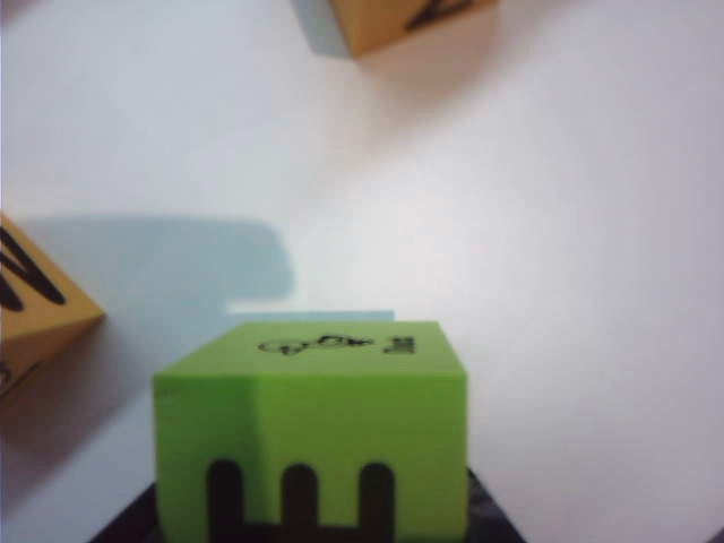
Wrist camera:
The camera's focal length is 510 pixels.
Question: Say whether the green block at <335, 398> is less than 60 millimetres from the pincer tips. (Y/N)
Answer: Y.

